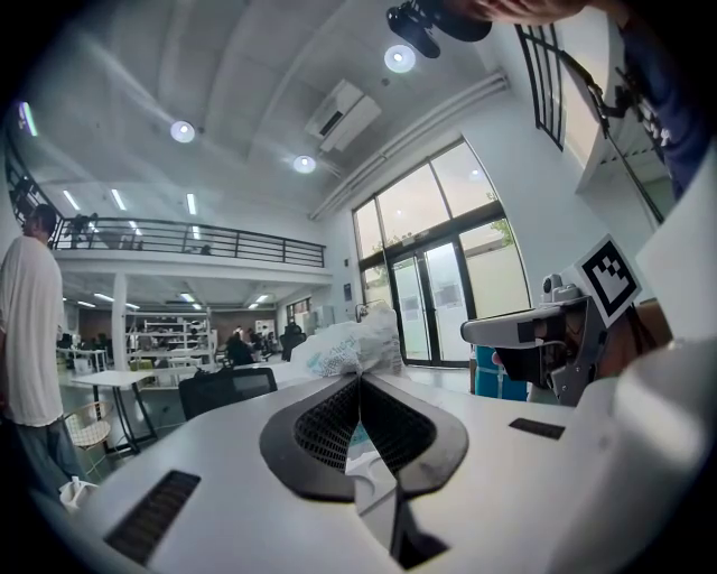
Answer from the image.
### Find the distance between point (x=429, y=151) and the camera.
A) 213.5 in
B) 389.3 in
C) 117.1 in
C

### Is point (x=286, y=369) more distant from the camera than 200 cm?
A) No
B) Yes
A

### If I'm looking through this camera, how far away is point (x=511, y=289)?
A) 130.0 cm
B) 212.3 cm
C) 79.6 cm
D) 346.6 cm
B

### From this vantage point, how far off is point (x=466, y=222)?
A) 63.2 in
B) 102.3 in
B

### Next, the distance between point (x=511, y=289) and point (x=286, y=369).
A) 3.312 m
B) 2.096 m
A

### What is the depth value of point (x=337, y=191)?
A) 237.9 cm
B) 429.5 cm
B

